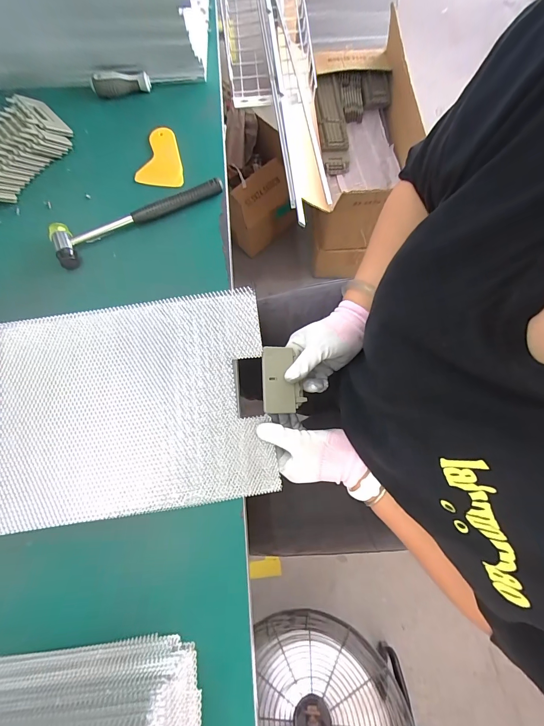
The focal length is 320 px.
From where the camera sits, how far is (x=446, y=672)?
0.97 m

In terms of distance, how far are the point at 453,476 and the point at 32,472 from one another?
1.444 ft

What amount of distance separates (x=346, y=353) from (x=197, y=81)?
1.614 feet

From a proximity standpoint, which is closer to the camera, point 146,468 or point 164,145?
point 146,468

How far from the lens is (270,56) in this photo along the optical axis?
76.7 cm

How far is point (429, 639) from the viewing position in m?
0.99

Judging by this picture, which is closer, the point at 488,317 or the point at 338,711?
the point at 488,317

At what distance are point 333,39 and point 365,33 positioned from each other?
4.82 inches

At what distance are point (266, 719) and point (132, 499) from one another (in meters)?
0.69

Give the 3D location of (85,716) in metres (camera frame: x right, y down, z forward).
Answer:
(-0.152, 0.288, 0.263)

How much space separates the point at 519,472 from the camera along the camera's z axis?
0.651ft

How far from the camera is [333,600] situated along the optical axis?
98.8 cm

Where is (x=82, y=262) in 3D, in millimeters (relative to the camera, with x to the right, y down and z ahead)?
(-262, -139, 446)

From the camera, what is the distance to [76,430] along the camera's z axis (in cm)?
39.6

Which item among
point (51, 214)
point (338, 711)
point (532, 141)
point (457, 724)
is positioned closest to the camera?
point (532, 141)

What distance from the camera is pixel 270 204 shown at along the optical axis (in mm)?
1095

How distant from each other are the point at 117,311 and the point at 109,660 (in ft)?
1.23

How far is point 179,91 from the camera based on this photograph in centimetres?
51.5

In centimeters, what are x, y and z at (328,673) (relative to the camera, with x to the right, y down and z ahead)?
(13.4, 73.3, 76.2)

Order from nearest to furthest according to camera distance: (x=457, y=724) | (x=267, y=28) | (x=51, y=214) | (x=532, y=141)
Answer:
(x=532, y=141)
(x=51, y=214)
(x=267, y=28)
(x=457, y=724)

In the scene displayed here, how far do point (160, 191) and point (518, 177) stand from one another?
0.45 m

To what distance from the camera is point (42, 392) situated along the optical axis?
1.317ft

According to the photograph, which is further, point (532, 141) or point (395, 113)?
point (395, 113)
